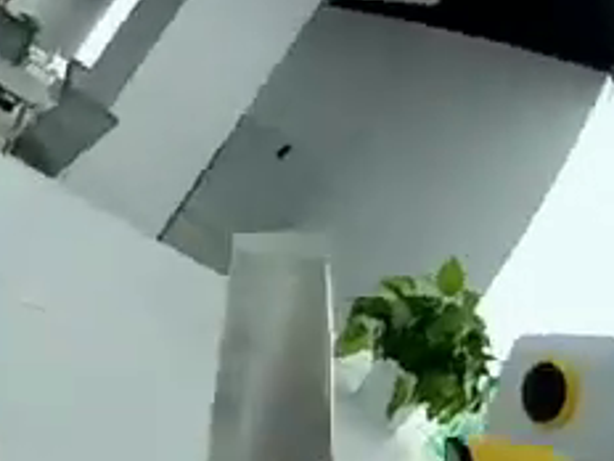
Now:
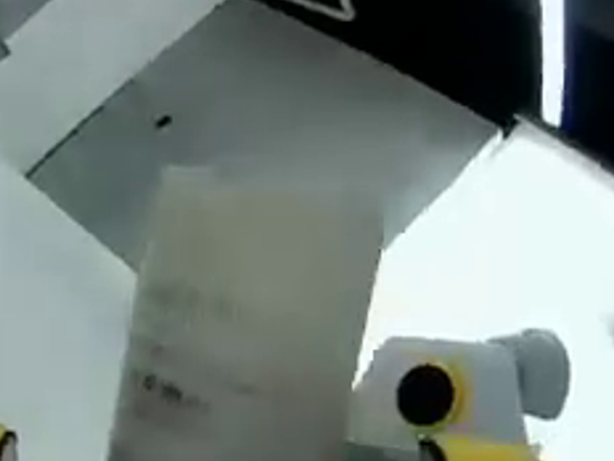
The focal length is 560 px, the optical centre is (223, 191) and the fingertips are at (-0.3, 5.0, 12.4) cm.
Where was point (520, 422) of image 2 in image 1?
out of view
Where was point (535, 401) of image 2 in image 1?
out of view
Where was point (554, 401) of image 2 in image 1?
out of view
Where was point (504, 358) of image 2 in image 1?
out of view
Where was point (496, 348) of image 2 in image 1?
[611, 337]
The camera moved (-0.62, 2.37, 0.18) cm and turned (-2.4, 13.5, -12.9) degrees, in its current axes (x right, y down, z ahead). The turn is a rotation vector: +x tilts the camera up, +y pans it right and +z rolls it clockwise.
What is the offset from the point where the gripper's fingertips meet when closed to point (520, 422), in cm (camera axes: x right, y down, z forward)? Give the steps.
Same point in image 1: out of view, so can't triangulate
Depth ≈ 15.7 cm
Right of the camera ≈ 10.0 cm
Down from the camera ≈ 7.7 cm
From the fingertips = (right, down, depth) − fingertips = (10.0, 7.7, 15.7) − (-0.3, 5.0, 12.4) = (10.3, 2.7, 3.3) cm
Between the fingers? no
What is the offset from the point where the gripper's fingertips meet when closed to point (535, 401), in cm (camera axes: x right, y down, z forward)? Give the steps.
Same point in image 1: out of view, so can't triangulate
Depth ≈ 17.5 cm
Right of the camera ≈ 11.7 cm
Down from the camera ≈ 7.8 cm
From the fingertips = (right, down, depth) − fingertips = (11.7, 7.8, 17.5) − (-0.3, 5.0, 12.4) = (12.0, 2.8, 5.1) cm
Between the fingers? no
